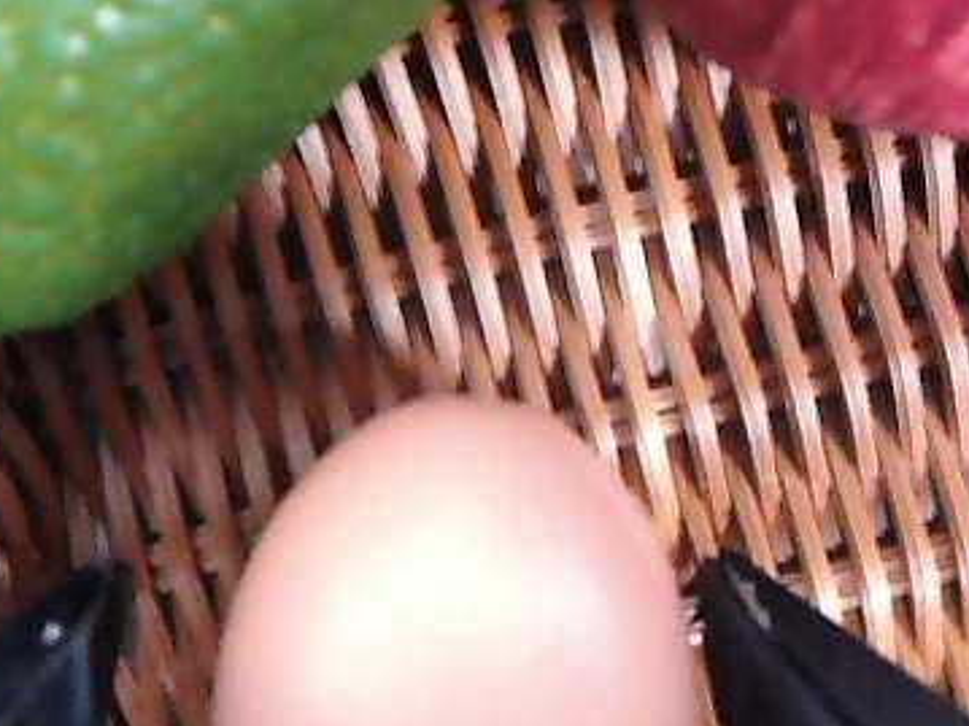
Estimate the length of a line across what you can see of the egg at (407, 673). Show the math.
Physical size: about 4.0 cm
Edges: (217, 673), (692, 673)
Apparent size = 692 - 217 = 475 px
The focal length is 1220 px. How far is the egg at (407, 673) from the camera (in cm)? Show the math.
Depth = focal length * physical size / apparent size = 1220 * 4.0 / 475 = 10.3 cm
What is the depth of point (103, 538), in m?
0.134
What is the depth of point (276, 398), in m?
0.131
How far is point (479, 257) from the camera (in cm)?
12.6
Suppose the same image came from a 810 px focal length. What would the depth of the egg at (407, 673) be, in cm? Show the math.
Depth = focal length * physical size / apparent size = 810 * 4.0 / 475 = 6.8 cm
